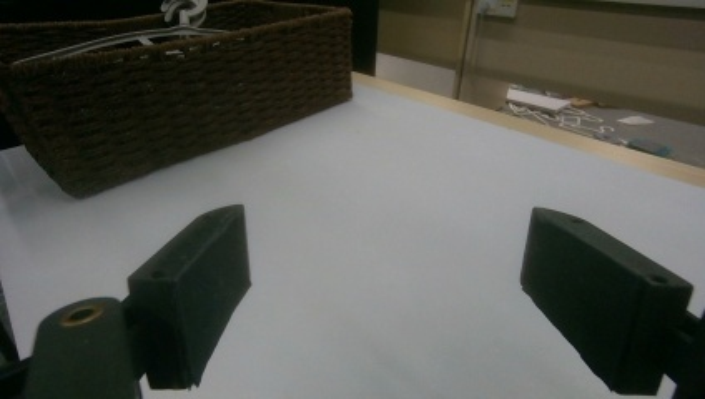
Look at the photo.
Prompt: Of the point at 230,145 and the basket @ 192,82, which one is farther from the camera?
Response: The point at 230,145

